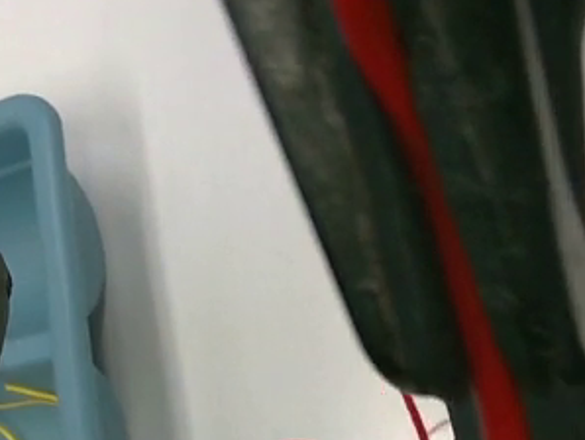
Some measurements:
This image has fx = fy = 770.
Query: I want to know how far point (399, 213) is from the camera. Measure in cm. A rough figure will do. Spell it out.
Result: five centimetres
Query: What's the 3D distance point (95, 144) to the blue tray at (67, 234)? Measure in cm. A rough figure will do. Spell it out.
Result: thirteen centimetres
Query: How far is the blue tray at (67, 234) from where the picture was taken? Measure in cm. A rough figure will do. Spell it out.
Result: forty centimetres
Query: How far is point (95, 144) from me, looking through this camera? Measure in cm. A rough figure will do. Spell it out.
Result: fifty-one centimetres
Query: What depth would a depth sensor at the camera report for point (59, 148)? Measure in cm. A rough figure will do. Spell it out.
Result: forty-one centimetres
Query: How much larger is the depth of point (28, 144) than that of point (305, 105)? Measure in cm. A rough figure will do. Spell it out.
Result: thirty-eight centimetres
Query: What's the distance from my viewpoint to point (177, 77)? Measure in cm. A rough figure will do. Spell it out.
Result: fifty centimetres
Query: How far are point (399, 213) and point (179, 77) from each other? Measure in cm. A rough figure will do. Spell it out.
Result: forty-seven centimetres
